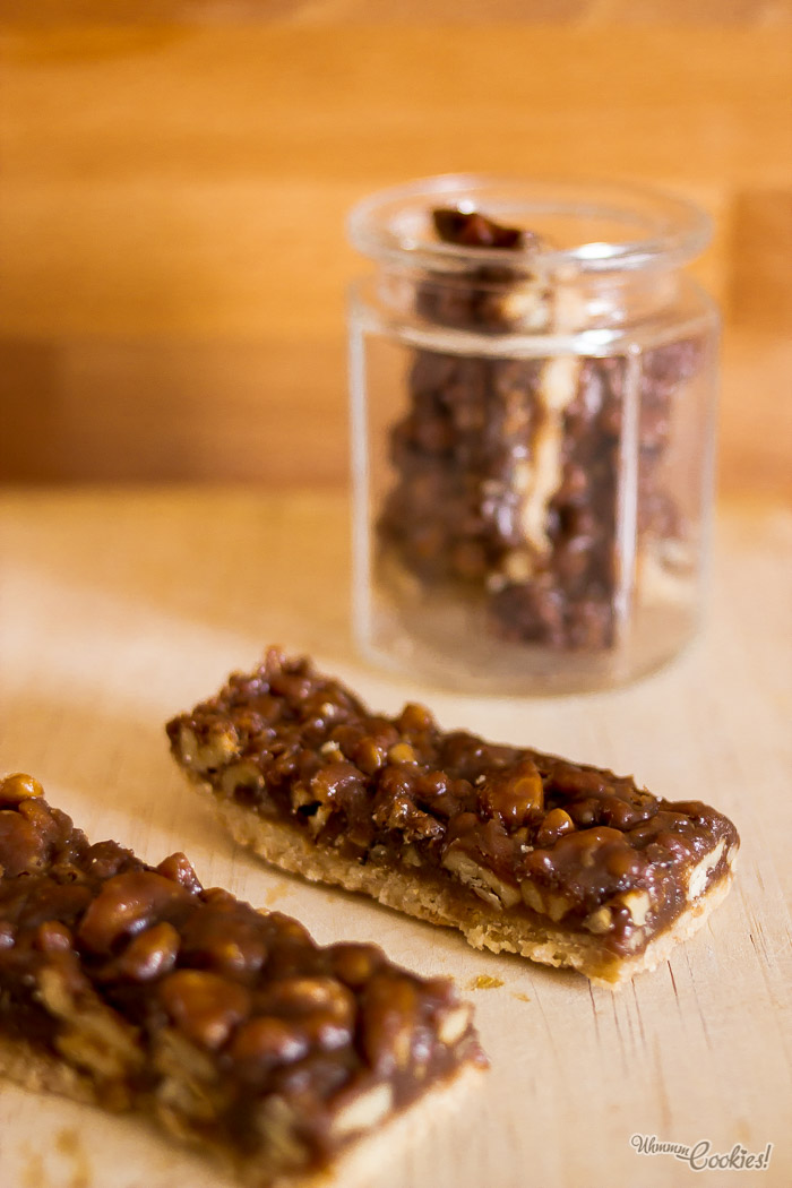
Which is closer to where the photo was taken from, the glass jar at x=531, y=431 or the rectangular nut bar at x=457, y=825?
The rectangular nut bar
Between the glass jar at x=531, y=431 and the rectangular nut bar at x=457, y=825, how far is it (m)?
0.097 m
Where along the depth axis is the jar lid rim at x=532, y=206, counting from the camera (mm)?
450 mm
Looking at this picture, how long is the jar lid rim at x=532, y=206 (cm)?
7.6 cm
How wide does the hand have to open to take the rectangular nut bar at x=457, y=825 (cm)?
3.0 cm
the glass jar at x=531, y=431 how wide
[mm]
72 mm
